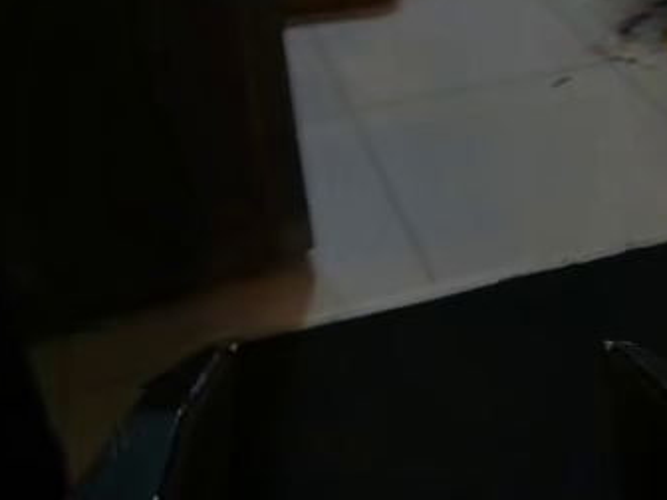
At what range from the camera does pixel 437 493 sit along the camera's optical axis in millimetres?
920

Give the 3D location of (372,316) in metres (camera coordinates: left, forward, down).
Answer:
(-0.055, 1.145, 0.095)

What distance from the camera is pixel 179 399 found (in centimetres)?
9.0

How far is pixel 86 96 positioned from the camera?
97.2 centimetres

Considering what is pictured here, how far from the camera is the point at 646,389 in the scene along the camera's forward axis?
90mm

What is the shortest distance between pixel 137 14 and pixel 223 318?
1.445ft

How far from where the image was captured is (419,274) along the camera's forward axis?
1209mm

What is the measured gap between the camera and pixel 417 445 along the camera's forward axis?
97.0 cm

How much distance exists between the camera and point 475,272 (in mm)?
1199

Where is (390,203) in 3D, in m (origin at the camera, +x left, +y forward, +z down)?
(-0.094, 1.349, -0.076)

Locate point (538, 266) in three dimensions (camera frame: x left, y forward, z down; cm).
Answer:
(-30.5, 119.1, 2.5)

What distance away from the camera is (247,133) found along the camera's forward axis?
3.465ft

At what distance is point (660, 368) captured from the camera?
93 mm
